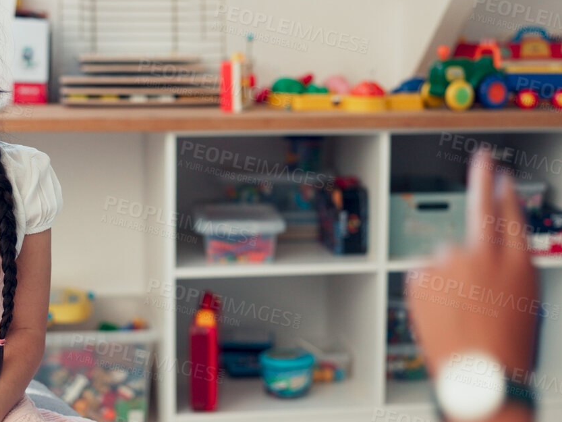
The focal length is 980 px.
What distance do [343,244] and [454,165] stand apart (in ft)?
1.98

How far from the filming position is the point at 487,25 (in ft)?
9.08

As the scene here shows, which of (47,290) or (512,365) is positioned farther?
(47,290)

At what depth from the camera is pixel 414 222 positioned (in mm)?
2389

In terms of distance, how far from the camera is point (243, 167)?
2734 millimetres

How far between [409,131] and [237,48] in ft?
2.00

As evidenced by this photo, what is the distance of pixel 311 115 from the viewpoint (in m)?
2.18

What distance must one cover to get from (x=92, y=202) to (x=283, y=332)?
653 millimetres

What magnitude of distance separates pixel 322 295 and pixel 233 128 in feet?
2.69

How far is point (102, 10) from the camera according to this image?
262 cm

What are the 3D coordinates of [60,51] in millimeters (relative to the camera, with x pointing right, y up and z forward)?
(-594, 429, 2619)

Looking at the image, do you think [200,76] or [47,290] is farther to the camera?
[200,76]

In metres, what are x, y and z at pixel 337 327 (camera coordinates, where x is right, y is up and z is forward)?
(0.16, -0.32, 2.73)

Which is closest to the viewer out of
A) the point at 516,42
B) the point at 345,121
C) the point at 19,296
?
the point at 19,296

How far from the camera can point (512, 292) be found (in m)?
0.46

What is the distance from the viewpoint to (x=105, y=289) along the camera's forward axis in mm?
2720

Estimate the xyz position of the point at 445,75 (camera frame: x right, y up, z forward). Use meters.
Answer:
(0.39, 0.32, 2.32)

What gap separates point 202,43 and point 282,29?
0.22 m

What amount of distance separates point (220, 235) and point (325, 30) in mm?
727

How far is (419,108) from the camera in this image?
91.2 inches

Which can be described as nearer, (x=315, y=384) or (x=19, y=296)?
(x=19, y=296)

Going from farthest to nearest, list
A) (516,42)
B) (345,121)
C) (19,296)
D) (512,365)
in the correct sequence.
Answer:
(516,42), (345,121), (19,296), (512,365)

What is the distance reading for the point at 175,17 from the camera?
2645mm
